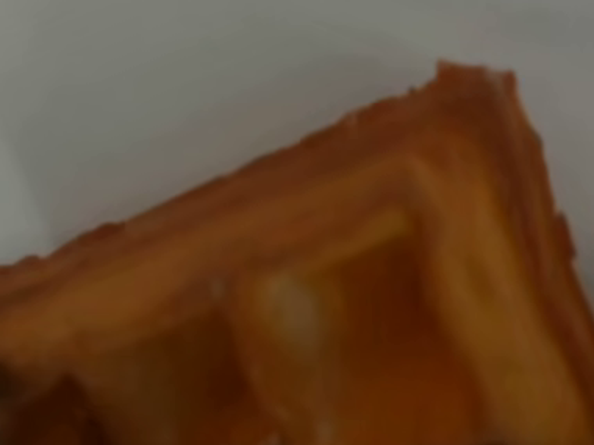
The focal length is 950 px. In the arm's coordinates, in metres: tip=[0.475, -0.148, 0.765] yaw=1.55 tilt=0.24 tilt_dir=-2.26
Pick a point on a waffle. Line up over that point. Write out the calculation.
Waffle: pixel (332, 320)
Going straight down, the gripper lands at: (323, 416)
Gap right in the image: about 0.003 m
Gap up in the image: about 0.019 m
Image right, in the arm's axes = (cos(yaw), sin(yaw)) = (cos(1.55), sin(1.55)) = (0.021, 1.000)
Image up, in the arm's axes = (-sin(yaw), cos(yaw)) = (-1.000, 0.021)
Move = gap right * image right + gap up * image up = 0.003 * (0.021, 1.000) + 0.019 * (-1.000, 0.021) = (-0.019, 0.003) m
New position = tip + move = (0.475, -0.148) + (-0.019, 0.003) = (0.456, -0.145) m
Distance to move = sqrt((-0.019)^2 + 0.003^2) = 0.019 m
Lined up already (within 0.02 m)? 0.019 < 0.02, so yes
